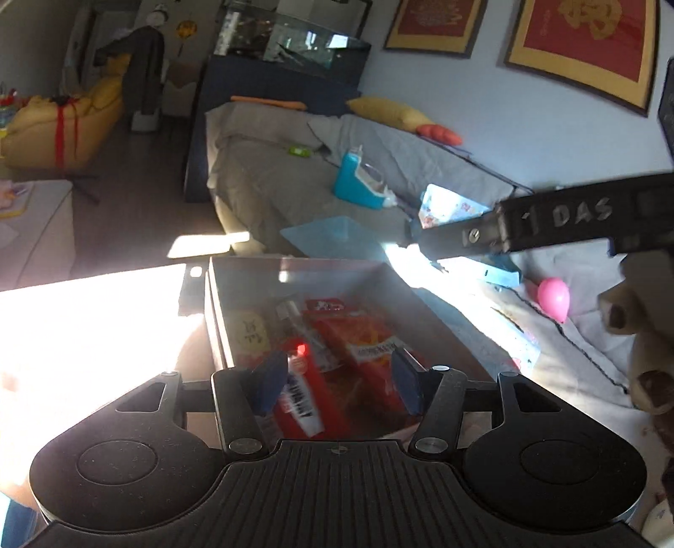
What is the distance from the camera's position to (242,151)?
4.318ft

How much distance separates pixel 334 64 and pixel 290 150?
87.8 centimetres

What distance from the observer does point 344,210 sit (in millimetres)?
942

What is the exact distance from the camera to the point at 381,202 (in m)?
1.017

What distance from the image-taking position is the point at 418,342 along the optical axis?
303mm

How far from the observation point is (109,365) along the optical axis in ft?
0.673

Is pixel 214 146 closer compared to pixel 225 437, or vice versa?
pixel 225 437

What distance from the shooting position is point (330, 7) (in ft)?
6.652

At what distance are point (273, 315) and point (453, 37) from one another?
173.8 cm

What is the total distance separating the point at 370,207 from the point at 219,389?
0.979 meters

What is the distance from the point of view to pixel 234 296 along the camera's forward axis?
0.930 feet

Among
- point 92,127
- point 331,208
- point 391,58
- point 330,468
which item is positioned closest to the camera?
point 330,468

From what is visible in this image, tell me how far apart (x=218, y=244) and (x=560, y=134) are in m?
1.579

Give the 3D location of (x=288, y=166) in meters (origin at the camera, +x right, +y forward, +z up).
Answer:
(-0.196, 1.186, 0.443)

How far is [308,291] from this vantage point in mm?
330

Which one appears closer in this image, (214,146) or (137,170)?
(214,146)

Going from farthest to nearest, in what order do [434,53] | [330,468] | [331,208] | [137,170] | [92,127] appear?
[137,170] > [434,53] > [92,127] > [331,208] > [330,468]

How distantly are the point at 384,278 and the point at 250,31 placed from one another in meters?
1.931

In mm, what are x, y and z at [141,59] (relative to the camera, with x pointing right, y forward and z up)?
(-1018, 1095, 1135)

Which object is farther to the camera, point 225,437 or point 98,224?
point 98,224

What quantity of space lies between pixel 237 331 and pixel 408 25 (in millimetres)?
2057

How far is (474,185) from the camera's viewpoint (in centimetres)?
104.3

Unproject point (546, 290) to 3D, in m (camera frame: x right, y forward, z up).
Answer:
(0.578, 0.735, -0.033)
